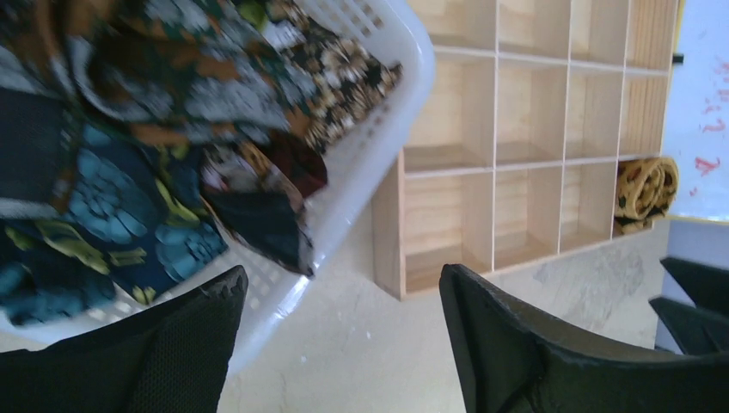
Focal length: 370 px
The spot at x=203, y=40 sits 19.2 cm from the camera.
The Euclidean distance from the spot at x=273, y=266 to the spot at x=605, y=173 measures 45.1 cm.
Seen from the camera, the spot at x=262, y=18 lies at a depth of 21.5 cm.
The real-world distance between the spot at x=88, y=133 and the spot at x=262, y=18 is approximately 11.2 cm.
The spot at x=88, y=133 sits 17.5 cm from the camera.
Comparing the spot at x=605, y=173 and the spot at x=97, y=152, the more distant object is the spot at x=605, y=173.
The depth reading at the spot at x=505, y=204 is 44.8 cm.
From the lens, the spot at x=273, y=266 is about 23.5 cm away.
